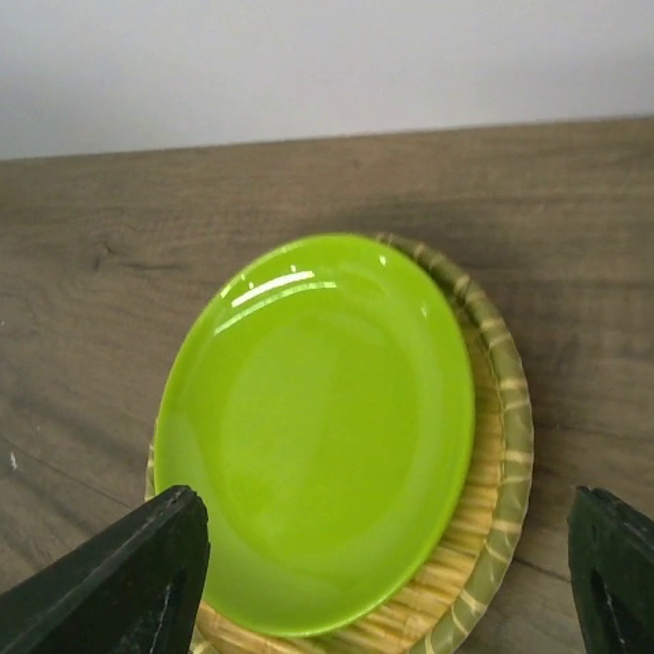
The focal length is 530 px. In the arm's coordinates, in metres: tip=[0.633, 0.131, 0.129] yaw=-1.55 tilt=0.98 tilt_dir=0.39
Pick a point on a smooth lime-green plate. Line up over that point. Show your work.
Smooth lime-green plate: pixel (318, 409)
Going straight down, the gripper lands at: (513, 544)
Gap right in the image ≈ -0.076 m
Gap up in the image ≈ 0.053 m
Image right, in the arm's axes = (cos(yaw), sin(yaw)) = (cos(-1.55), sin(-1.55)) = (0.021, -1.000)
Image up, in the arm's axes = (-sin(yaw), cos(yaw)) = (1.000, 0.021)
Move = gap right × image right + gap up × image up = -0.076 × (0.021, -1.000) + 0.053 × (1.000, 0.021) = (0.051, 0.077) m
Goal = tip + move = (0.633, 0.131) + (0.051, 0.077) = (0.684, 0.208) m
Length of the move = √(0.051² + 0.077²) = 0.092 m
Lined up to begin with (within 0.02 m)? 0.092 ≥ 0.02, so no
